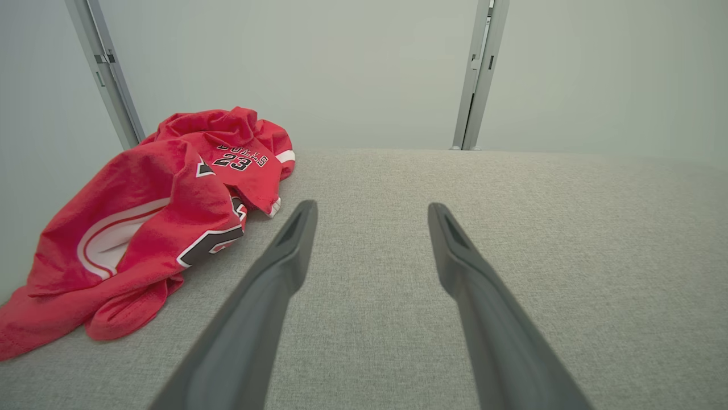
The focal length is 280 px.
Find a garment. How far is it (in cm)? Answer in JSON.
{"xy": [155, 215], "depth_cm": 23.3}
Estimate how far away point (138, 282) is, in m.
0.206
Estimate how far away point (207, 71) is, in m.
0.761
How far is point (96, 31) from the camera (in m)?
0.680
